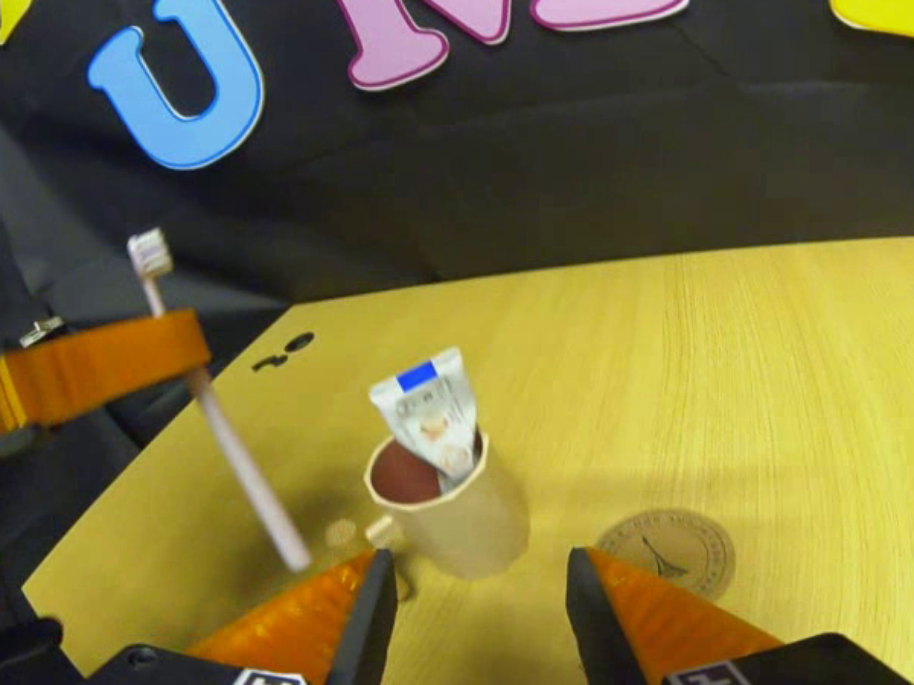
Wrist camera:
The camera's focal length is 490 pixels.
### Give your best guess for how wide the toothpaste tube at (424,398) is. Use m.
0.045 m.

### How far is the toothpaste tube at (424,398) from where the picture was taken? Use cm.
23.9 cm.

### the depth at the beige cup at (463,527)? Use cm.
26.4 cm.

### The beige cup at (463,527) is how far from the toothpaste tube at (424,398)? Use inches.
3.7 in.

